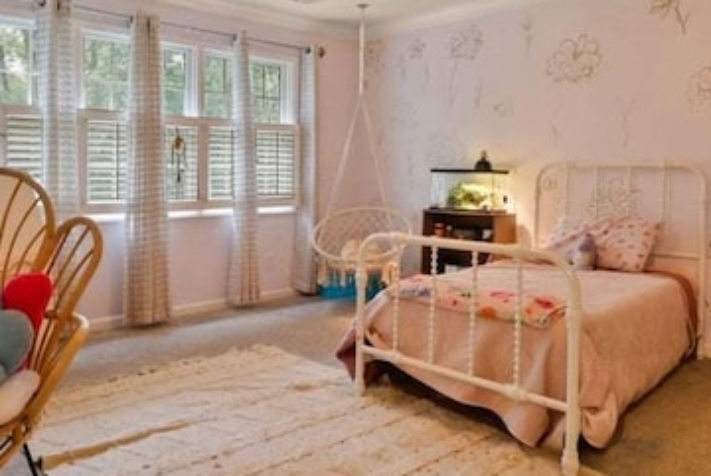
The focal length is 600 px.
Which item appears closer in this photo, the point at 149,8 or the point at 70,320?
the point at 70,320

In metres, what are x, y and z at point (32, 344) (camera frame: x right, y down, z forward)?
(-0.87, 0.29, 1.55)

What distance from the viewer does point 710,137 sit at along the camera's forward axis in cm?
384

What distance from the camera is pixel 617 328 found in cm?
278

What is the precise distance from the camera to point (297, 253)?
5349mm

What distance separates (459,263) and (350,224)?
1.19 meters

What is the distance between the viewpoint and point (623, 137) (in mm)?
4153

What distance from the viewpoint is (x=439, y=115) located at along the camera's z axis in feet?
16.8

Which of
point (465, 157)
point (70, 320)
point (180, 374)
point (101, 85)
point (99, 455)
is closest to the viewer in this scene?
point (70, 320)

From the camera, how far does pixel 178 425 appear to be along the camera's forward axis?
2570 millimetres

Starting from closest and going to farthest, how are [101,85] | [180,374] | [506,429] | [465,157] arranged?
1. [506,429]
2. [180,374]
3. [101,85]
4. [465,157]

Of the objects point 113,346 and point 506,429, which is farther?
point 113,346

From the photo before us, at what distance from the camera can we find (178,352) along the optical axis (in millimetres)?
3611

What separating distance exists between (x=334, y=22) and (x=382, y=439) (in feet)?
12.9

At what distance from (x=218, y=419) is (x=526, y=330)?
1.35 metres

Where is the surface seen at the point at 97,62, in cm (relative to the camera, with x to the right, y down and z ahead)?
(-178, -121, 392)

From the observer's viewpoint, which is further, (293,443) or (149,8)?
(149,8)

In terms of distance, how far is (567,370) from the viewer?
7.81ft

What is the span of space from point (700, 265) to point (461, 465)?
7.57ft

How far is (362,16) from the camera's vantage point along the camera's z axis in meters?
5.15

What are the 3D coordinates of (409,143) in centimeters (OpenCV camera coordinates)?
(46, -84, 536)

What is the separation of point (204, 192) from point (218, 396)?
6.81 feet

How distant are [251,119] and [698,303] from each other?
10.6 ft
